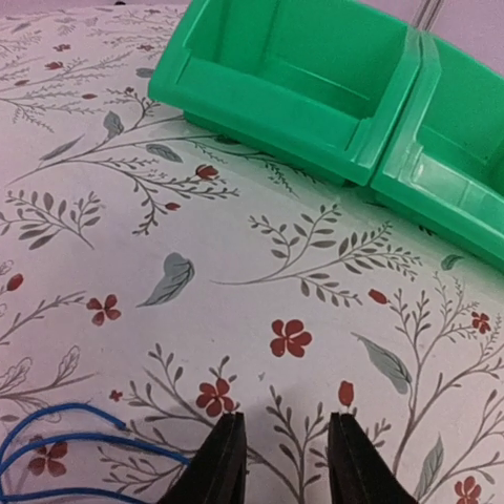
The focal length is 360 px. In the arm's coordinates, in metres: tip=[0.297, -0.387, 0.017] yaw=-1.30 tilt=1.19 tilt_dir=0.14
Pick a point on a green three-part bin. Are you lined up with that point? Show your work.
Green three-part bin: pixel (360, 99)
Where the gripper would land if lowered straight down: (273, 436)
Offset right in the picture ≈ 0.067 m
Offset up in the picture ≈ 0.261 m
Picture right, in the arm's axes = (cos(yaw), sin(yaw)) = (cos(-1.30), sin(-1.30)) = (0.267, -0.964)
Picture up, in the arm's axes = (-sin(yaw), cos(yaw)) = (0.964, 0.267)
Move = offset right × picture right + offset up × picture up = 0.067 × (0.267, -0.964) + 0.261 × (0.964, 0.267) = (0.269, 0.005) m
Goal = tip + move = (0.297, -0.387) + (0.269, 0.005) = (0.566, -0.382) m
Distance to move = √(0.269² + 0.005²) = 0.269 m
Lined up (within 0.02 m)? 0.269 ≥ 0.02, so no
